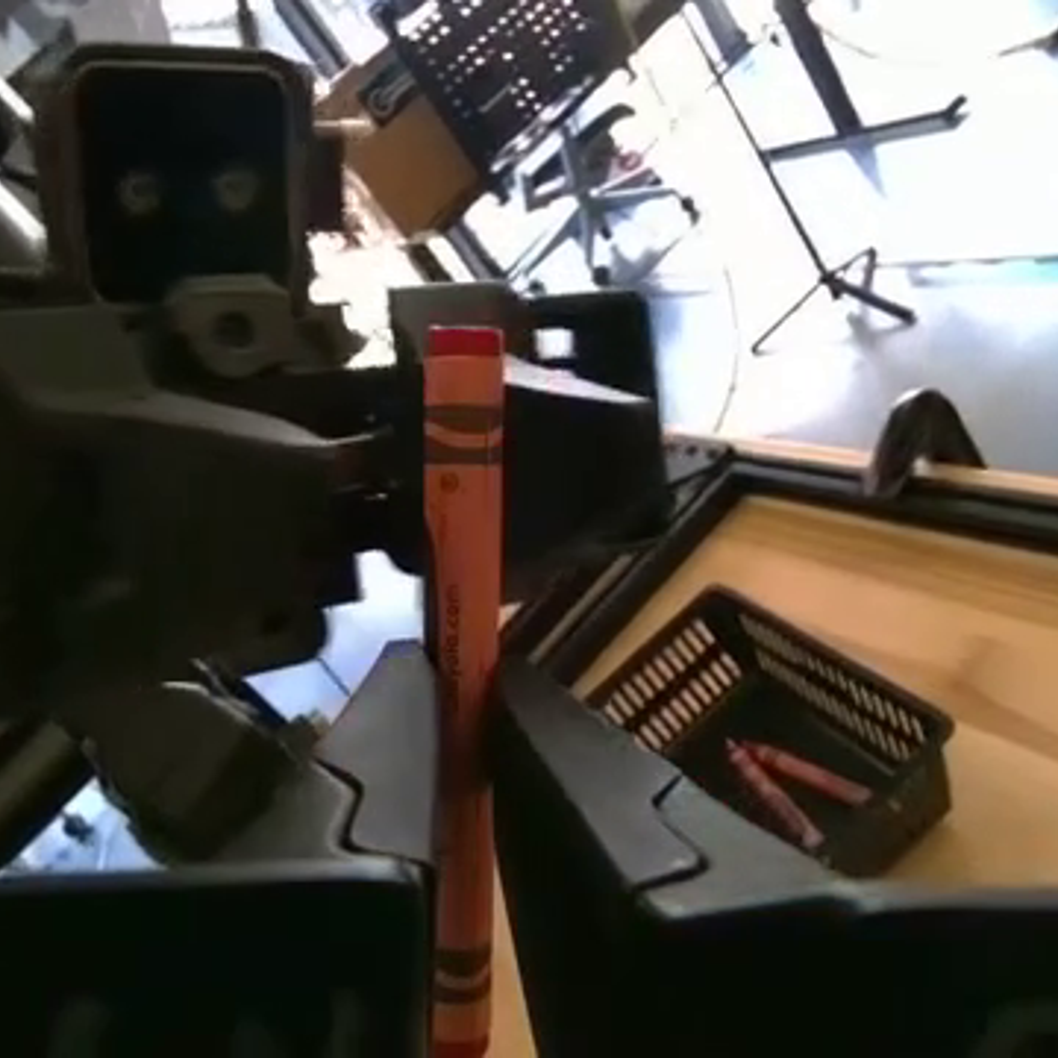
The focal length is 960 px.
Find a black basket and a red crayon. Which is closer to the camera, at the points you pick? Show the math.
Black basket: pixel (733, 680), depth ≈ 48.8 cm
Red crayon: pixel (465, 371), depth ≈ 9.7 cm
Compare the depths: 9.7 < 48.8
Closer to the camera: red crayon
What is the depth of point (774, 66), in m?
3.34
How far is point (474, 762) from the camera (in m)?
0.10
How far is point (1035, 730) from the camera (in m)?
0.38
